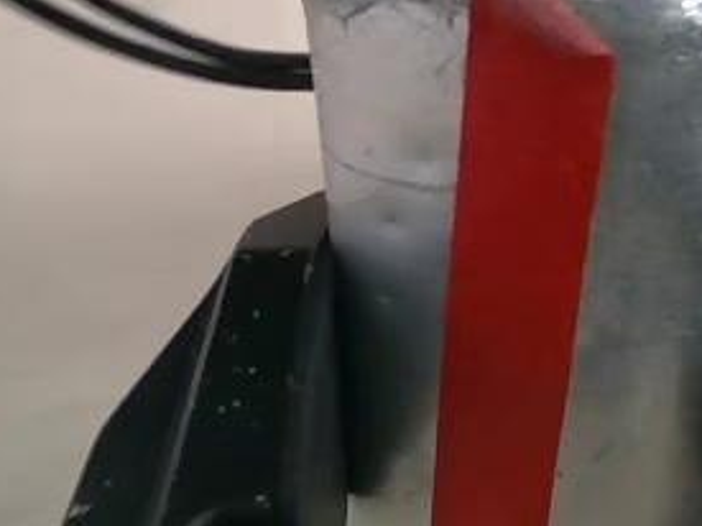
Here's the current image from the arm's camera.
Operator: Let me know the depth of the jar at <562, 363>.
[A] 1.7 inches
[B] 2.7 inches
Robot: B
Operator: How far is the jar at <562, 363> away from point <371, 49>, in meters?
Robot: 0.025 meters
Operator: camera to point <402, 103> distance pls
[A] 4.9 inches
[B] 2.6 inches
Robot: B
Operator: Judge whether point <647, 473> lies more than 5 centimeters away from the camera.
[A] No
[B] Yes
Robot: B
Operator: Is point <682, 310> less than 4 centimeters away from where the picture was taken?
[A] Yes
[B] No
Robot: B
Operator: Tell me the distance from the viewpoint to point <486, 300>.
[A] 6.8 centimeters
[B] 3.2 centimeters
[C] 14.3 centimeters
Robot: A
